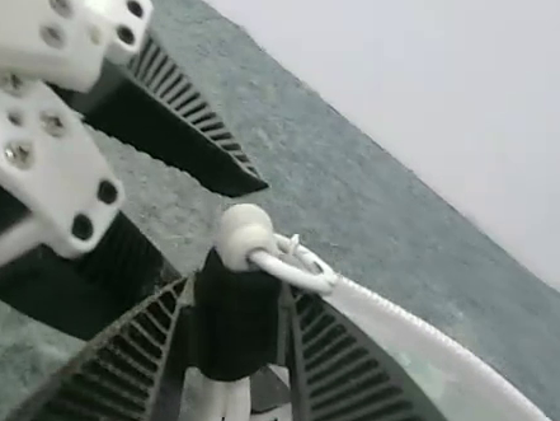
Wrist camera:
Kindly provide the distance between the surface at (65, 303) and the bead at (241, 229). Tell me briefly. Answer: About 51 mm, straight-line.
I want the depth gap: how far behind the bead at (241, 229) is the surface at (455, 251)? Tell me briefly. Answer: Approximately 404 mm.
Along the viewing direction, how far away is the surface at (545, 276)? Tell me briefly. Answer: Approximately 545 mm.
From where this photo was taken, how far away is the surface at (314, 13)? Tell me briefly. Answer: The surface at (314, 13) sits about 581 mm away.
